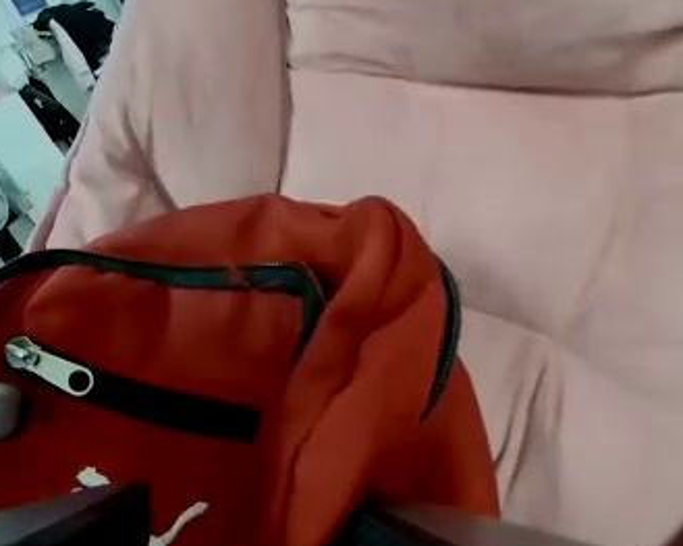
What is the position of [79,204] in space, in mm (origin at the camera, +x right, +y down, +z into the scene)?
(-201, -66, 194)

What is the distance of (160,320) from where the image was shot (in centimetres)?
12.6

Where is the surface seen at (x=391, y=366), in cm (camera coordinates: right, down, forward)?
(1.6, 2.8, 9.7)

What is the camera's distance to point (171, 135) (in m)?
0.218

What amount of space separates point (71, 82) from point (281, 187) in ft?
9.853

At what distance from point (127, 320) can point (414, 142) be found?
0.657 ft

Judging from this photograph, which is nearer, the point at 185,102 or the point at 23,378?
the point at 23,378

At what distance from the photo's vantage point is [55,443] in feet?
0.260

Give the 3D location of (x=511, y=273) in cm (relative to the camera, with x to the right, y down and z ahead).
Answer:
(10.0, -0.2, 18.9)

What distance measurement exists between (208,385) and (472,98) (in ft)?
0.723

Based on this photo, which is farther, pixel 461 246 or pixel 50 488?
pixel 461 246

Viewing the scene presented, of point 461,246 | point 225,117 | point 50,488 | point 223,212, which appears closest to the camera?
point 50,488

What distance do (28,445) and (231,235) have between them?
13.6cm

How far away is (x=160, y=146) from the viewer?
217mm

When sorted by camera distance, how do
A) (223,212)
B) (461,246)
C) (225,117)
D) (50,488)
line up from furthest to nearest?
(225,117), (461,246), (223,212), (50,488)

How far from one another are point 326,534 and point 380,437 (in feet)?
0.104

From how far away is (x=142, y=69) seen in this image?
20.3 centimetres

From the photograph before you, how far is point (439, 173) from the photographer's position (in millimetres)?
205

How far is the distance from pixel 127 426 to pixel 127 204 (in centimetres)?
18.4

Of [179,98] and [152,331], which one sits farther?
[179,98]

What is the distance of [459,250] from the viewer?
8.10 inches

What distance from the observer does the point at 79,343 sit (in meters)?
0.104

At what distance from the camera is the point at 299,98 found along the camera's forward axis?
24.3 cm
